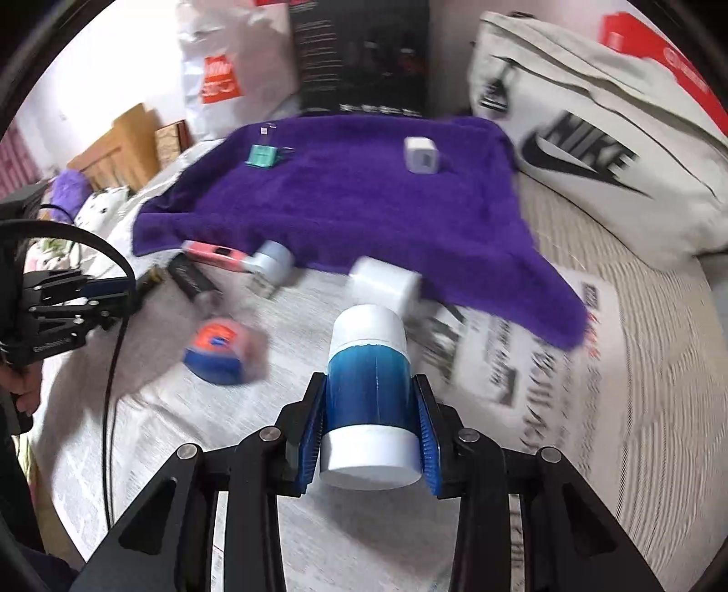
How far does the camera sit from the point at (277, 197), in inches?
About 9.2 in.

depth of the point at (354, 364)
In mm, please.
About 100 mm.

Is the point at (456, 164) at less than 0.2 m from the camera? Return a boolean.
False

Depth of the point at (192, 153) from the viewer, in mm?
About 374 mm.

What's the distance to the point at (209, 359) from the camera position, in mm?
About 130 mm.

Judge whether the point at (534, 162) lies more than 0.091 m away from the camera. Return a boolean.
True

